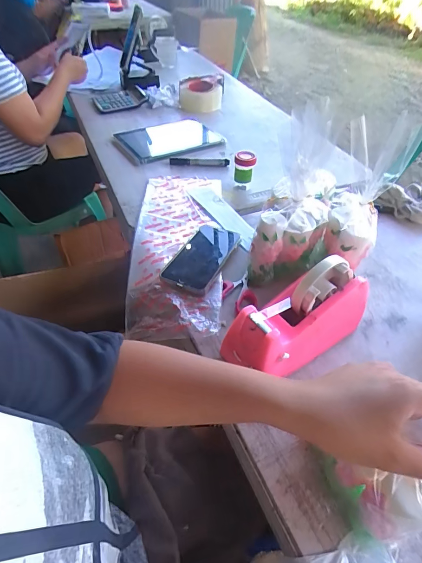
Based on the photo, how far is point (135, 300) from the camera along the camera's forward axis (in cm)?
49.6

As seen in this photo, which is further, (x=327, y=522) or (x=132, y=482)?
(x=132, y=482)

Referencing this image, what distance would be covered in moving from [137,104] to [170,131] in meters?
0.118

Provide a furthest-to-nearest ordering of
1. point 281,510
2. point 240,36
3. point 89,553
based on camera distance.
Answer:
point 240,36, point 281,510, point 89,553

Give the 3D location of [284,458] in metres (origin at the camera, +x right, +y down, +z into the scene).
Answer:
(0.078, 0.187, 0.343)

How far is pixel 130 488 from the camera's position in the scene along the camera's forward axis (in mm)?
438

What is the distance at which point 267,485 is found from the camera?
0.326 metres

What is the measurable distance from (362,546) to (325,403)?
17.0cm

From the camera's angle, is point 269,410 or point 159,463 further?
point 159,463

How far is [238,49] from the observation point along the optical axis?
232.5cm

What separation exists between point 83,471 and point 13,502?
0.056m

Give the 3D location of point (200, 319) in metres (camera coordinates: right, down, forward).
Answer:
(-0.014, 0.053, 0.447)

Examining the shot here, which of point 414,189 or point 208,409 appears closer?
point 208,409

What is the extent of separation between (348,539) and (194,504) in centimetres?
25.3

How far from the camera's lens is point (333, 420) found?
23.0 cm

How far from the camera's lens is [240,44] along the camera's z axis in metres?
2.376

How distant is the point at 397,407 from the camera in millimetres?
223

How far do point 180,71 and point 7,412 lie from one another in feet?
4.984

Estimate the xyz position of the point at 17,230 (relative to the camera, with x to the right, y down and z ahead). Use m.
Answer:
(-0.629, -0.164, 1.065)

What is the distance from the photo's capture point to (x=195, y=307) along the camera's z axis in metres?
0.468

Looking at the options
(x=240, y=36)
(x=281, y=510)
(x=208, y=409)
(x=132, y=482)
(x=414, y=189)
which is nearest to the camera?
(x=208, y=409)

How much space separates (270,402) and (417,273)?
0.449 m

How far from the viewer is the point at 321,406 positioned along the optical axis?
0.235 metres
